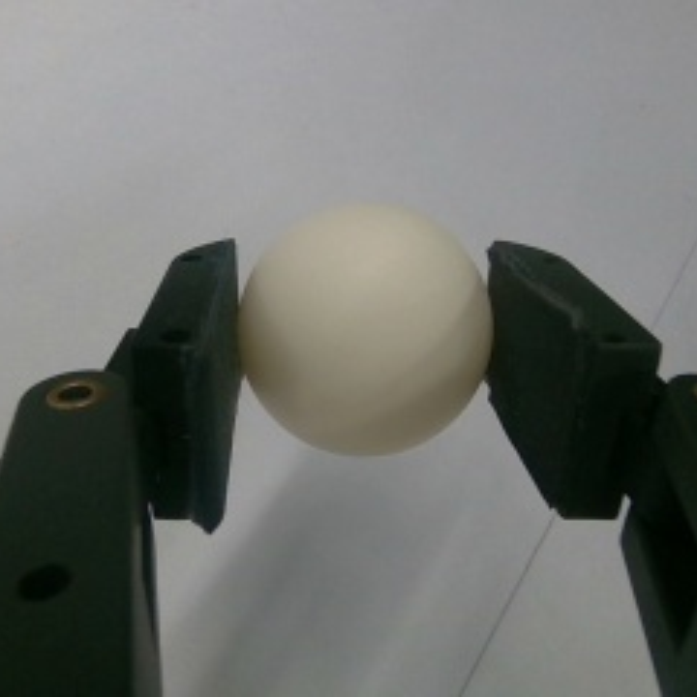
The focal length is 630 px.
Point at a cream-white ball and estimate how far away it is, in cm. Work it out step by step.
Position in the image: (364, 332)
Opposite edges: (242, 329), (492, 329)
Span in pixels = 492 − 242 = 250 px
Physical span ≈ 4.0 cm
Distance = focal length × physical span ÷ span in pixels = 630 × 4.0 ÷ 250 = 10.1 cm
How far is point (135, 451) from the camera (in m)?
0.07
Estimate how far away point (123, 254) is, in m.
0.19
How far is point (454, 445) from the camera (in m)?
0.17
